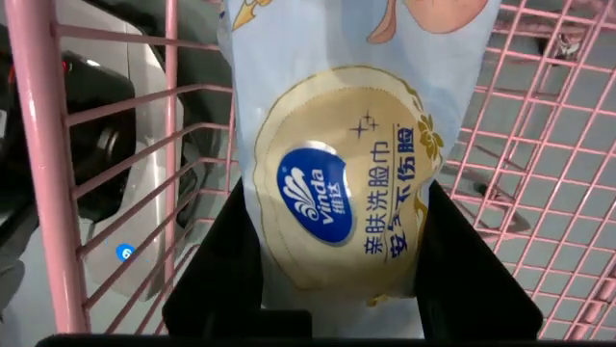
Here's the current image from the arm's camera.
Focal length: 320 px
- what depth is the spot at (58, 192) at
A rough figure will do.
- Roughly 0.08 m.
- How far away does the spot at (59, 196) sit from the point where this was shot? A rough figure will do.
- 0.08 m, roughly.
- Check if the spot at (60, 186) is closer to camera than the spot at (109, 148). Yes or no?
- Yes.
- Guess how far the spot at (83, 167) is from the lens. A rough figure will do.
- 0.62 m from the camera.
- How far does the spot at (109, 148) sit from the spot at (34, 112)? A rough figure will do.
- It's about 0.65 m.
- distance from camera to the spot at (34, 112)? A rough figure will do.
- 0.08 m.
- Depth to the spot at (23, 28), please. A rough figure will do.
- Close to 0.07 m.
